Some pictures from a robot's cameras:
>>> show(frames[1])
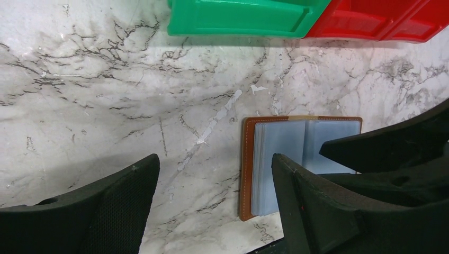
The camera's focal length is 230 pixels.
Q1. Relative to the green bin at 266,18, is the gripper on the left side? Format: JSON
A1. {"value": true}

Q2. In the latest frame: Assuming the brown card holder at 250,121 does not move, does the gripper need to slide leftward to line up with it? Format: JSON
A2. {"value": false}

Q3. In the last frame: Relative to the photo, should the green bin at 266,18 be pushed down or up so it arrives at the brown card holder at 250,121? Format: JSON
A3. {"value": "down"}

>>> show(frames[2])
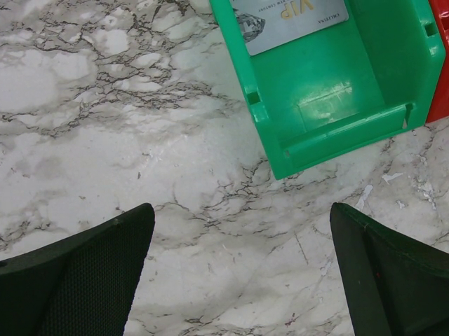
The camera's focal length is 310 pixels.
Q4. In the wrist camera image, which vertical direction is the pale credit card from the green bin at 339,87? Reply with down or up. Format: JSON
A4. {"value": "up"}

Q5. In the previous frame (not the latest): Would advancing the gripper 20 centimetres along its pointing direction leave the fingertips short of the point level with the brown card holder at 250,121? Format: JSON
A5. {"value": false}

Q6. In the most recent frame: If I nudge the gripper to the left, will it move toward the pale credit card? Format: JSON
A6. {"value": false}

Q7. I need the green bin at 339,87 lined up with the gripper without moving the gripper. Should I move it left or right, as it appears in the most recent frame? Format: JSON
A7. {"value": "left"}

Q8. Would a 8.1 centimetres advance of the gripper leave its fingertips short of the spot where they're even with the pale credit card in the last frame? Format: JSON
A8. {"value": true}

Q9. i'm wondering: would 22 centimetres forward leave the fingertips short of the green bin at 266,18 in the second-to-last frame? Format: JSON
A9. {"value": false}

